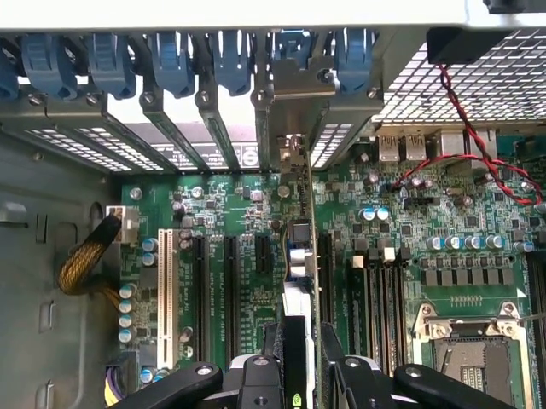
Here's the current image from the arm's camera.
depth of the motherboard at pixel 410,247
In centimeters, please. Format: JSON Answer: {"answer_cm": 23}
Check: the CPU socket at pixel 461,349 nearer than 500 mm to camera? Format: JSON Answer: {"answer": true}
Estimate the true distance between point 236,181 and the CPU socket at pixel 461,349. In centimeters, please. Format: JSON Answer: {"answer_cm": 19}
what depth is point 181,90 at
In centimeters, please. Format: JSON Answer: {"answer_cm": 12}
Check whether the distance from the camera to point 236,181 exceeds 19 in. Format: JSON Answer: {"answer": false}
